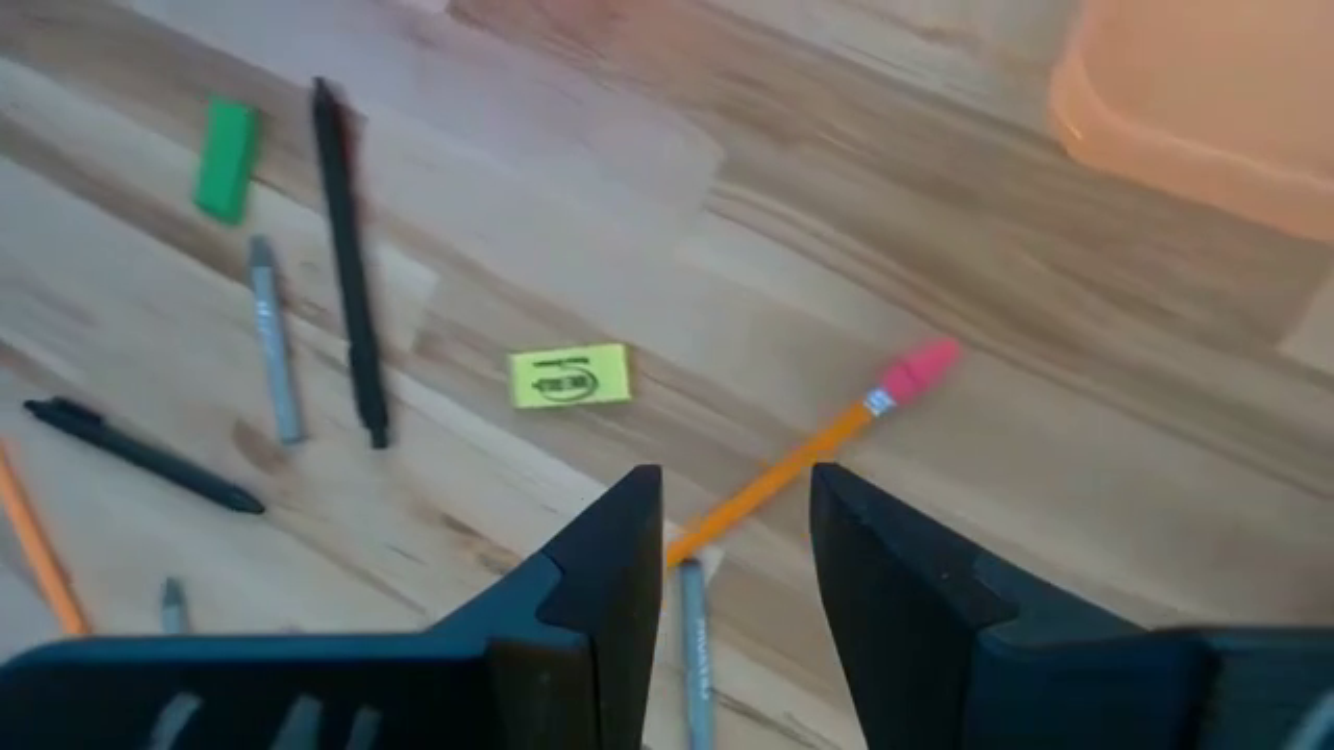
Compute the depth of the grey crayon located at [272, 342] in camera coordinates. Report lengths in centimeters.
It's 28.1 cm away.
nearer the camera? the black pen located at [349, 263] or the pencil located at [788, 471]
Closer: the pencil
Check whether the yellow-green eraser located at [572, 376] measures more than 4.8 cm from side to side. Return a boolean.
false
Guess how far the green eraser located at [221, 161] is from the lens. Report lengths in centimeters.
The camera is 27.6 cm from the green eraser located at [221, 161].
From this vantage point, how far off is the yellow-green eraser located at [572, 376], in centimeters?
Looks like 24.4 cm.
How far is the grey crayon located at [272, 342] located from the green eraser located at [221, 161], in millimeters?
About 77 mm.
